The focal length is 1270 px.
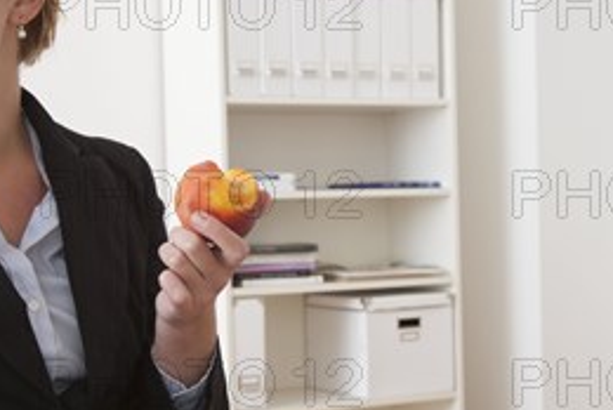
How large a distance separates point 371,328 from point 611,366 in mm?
824

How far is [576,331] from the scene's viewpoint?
3746 millimetres

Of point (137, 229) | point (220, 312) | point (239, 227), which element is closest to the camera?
point (239, 227)

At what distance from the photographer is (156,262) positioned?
5.13 ft

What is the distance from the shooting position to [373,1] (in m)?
3.52

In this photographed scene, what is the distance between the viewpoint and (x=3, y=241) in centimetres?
139

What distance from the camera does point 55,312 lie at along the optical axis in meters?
1.39

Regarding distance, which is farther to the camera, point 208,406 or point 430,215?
point 430,215

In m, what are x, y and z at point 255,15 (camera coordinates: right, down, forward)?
(-0.13, -0.50, 3.34)

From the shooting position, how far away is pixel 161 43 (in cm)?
357

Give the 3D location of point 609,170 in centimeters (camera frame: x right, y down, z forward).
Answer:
(90, -10, 382)

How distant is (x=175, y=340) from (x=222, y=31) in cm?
200

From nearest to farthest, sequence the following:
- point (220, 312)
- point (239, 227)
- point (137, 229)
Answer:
point (239, 227), point (137, 229), point (220, 312)

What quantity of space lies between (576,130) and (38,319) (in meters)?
2.65

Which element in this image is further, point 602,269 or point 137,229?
point 602,269

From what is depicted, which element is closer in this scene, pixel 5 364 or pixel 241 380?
pixel 5 364

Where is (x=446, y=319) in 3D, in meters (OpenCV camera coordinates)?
(0.40, 0.33, 3.61)

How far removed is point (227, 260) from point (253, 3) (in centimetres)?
221

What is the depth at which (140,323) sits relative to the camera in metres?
1.49

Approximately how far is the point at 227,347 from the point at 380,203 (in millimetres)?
856

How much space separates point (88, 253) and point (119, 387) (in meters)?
0.16

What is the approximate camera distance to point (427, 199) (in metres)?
3.77

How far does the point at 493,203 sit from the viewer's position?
3853 mm
